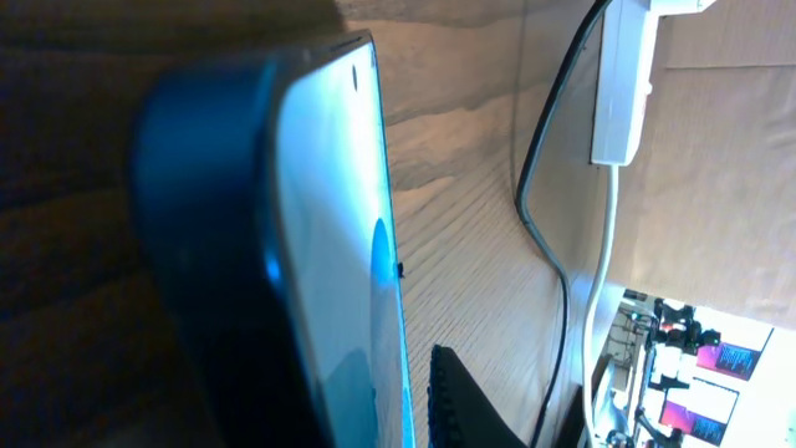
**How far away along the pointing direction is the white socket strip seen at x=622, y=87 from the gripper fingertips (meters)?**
About 0.215 meters.

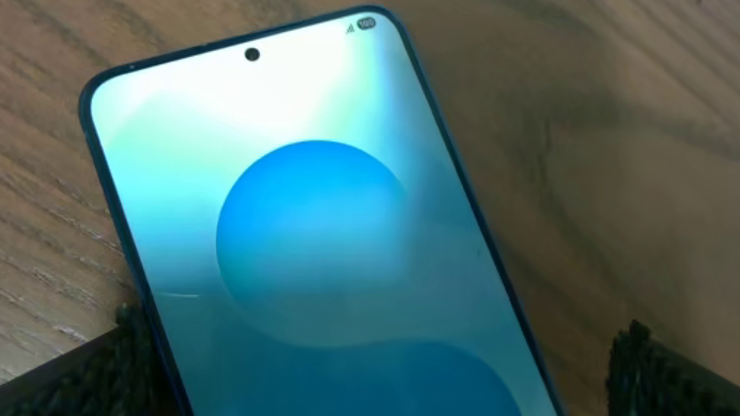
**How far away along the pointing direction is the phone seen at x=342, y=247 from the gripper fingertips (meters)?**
About 0.020 meters.

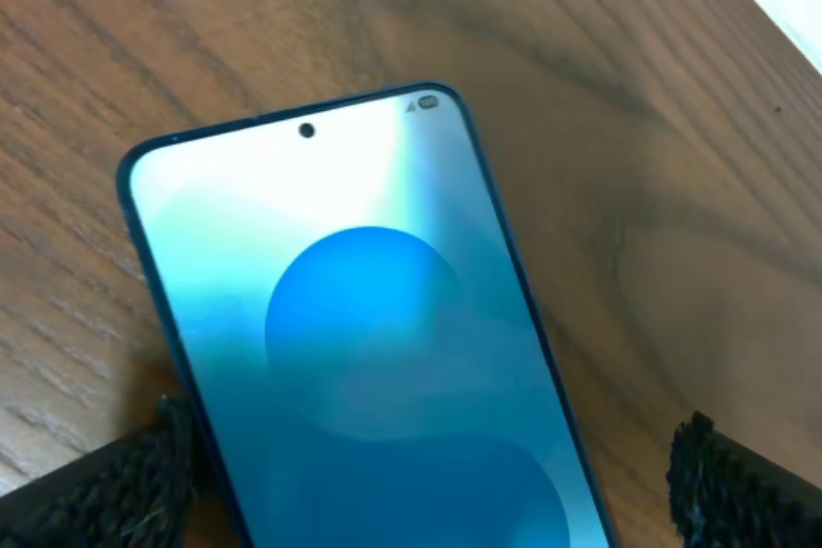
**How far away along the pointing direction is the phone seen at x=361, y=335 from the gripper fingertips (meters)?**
About 0.015 meters.

